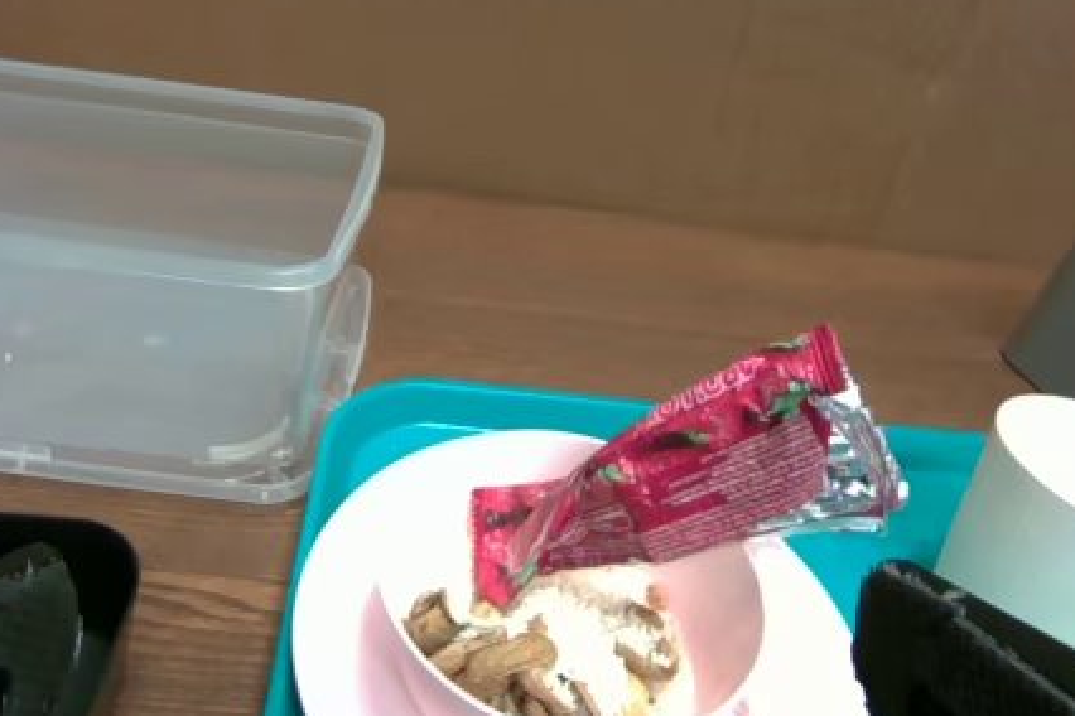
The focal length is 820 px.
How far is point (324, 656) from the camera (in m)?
0.250
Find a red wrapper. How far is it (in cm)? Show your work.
Pixel: (695, 465)
Opposite edges: (472, 568), (871, 418)
Span in the image = √((871 − 472)² + (568 − 418)²) = 426 px
Real span ≈ 13.1 cm
Distance from the camera = focal length × real span ÷ span in the image = 820 × 13.1 ÷ 426 = 25.2 cm
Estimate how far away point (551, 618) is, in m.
0.252
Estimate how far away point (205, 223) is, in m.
0.448
